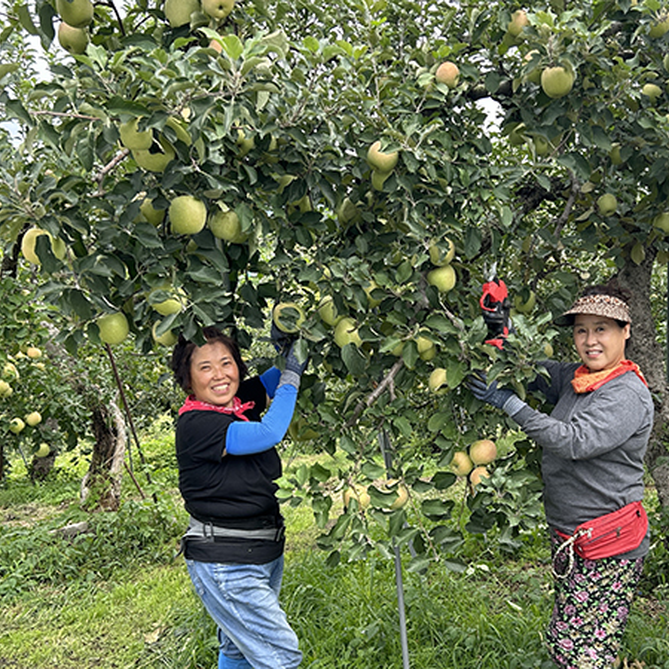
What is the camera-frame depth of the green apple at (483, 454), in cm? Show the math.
Opposite edges: (469, 452), (497, 452)
Real size across the line of sight ≈ 8.3 cm
Apparent size = 497 - 469 = 28 px
Focal length ≈ 660 px
Depth = focal length × real size / apparent size = 660 × 8.3 / 28 = 195.6 cm
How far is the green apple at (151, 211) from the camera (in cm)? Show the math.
Opposite edges: (141, 204), (162, 221)
Real size across the line of sight ≈ 6.6 cm
Apparent size = √((162 - 141)² + (221 - 204)²) = 27 px
Depth = focal length × real size / apparent size = 660 × 6.6 / 27 = 161.3 cm
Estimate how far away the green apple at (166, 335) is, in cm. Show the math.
Opposite edges: (152, 326), (173, 345)
Real size across the line of sight ≈ 7.5 cm
Apparent size = √((173 - 152)² + (345 - 326)²) = 28 px
Depth = focal length × real size / apparent size = 660 × 7.5 / 28 = 176.8 cm
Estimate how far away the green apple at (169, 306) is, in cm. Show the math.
Opposite edges: (153, 309), (180, 300)
Real size across the line of sight ≈ 6.1 cm
Apparent size = √((180 - 153)² + (309 - 300)²) = 28 px
Depth = focal length × real size / apparent size = 660 × 6.1 / 28 = 143.8 cm
